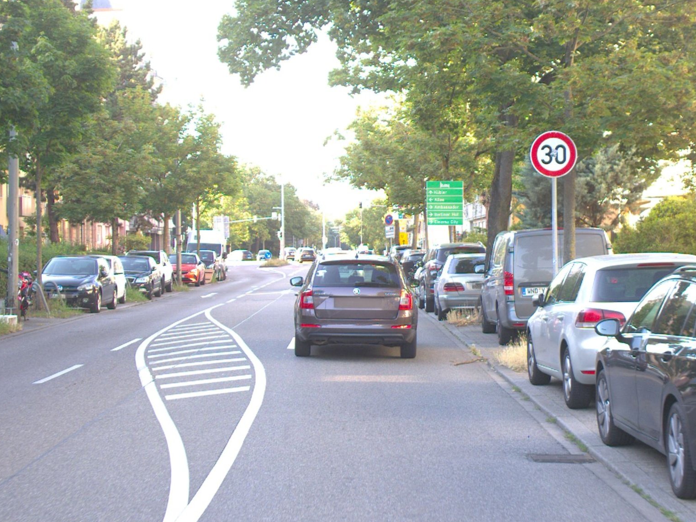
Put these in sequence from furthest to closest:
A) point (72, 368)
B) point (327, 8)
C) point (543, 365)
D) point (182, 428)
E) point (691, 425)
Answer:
point (327, 8) → point (72, 368) → point (543, 365) → point (182, 428) → point (691, 425)

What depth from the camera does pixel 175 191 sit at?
61630 mm

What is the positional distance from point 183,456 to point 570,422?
13.4ft

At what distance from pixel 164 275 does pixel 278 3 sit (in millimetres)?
23982

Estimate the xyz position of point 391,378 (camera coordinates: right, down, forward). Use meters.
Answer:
(0.52, 1.41, 18.79)

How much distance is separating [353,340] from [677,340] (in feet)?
34.7

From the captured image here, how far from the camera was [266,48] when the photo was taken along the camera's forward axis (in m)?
29.3

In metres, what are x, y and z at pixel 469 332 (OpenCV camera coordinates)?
(2.25, 1.31, 28.86)

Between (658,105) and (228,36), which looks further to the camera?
(228,36)

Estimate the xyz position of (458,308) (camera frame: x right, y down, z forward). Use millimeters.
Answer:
(2316, 976, 32761)

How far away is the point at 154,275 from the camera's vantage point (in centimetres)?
5206

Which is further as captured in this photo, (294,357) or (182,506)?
(294,357)

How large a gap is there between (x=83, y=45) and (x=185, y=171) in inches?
916

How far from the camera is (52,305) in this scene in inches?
1491

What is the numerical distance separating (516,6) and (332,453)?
11345 mm

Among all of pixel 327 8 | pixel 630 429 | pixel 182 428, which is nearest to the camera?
pixel 630 429

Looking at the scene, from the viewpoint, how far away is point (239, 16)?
3098cm

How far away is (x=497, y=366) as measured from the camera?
20945 mm

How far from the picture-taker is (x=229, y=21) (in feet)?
101

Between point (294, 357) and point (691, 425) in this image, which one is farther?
point (294, 357)

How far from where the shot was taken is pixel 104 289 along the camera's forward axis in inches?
1571

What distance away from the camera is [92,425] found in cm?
1335

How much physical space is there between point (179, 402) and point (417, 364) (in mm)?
6349
